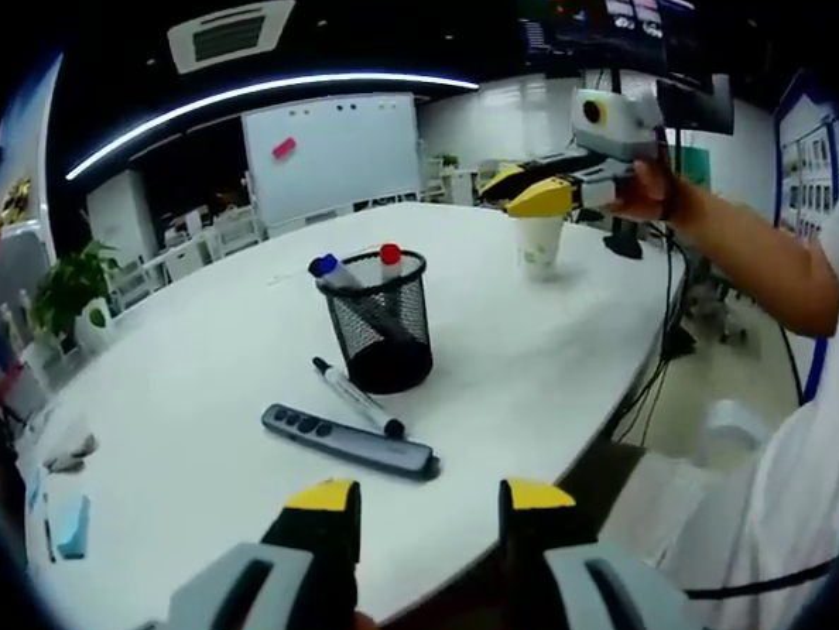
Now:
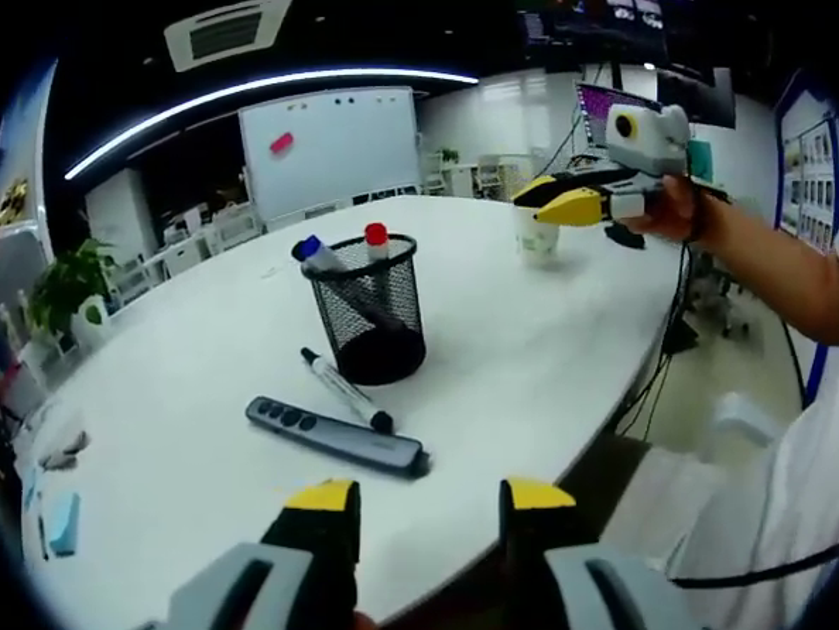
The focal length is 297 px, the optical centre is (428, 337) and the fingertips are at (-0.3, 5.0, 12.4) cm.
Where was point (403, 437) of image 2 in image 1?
[414, 442]
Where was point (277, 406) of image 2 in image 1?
[293, 413]
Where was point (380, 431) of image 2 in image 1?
[393, 437]
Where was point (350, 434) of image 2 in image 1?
[365, 440]
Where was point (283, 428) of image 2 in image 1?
[300, 435]
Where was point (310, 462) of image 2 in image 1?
[328, 468]
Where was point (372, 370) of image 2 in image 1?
[381, 379]
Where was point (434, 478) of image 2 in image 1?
[443, 481]
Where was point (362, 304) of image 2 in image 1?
[375, 319]
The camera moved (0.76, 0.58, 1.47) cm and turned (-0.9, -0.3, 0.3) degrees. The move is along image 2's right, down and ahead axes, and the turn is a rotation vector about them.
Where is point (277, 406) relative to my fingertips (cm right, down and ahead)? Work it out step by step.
Same point in image 1: (293, 413)
Lens distortion: too large to triangulate
Estimated depth ~ 20.3 cm
Right of the camera ~ -11.6 cm
Down from the camera ~ 5.2 cm
From the fingertips = (right, down, depth) - fingertips = (-11.6, 5.2, 20.3) - (-0.3, 5.0, 12.4) = (-11.3, 0.2, 7.9) cm
Between the fingers? no
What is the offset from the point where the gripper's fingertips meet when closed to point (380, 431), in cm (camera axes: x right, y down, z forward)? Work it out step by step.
Same point in image 1: (393, 437)
Lens distortion: small
Without the rotation = (393, 437) rotated by (0.9, 0.3, -0.3) degrees = (395, 432)
Parallax in x = 395 - 380 = 15 px
Pixels from centre = 395 - 428 = -33 px
Depth = (focal length * move right - pixels from centre * move ahead) / parallax = (297 * 0.76 - (-33) * 1.47) / 15 = (225.72 - (-48.51)) / 15 = 274.23 / 15 = 18.3 cm
Right of the camera ~ -3.1 cm
Down from the camera ~ 6.0 cm
From the fingertips = (right, down, depth) - fingertips = (-3.1, 6.0, 18.3) - (-0.3, 5.0, 12.4) = (-2.8, 1.0, 5.9) cm
Between the fingers? no
